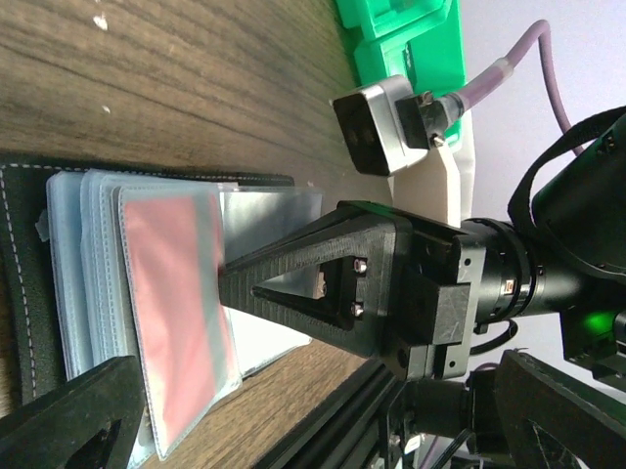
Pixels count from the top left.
TCP lateral offset to the card holder @ (24, 173): Left: 86 mm
three-part end effector move to the white scuff @ (101, 21): Left: 77 mm / up: 84 mm / forward: 82 mm
TCP approach offset of the card holder @ (24, 173): 36 mm
hand-cam up/down offset from the gripper axis to the card holder @ (24, 173): Up: 42 mm
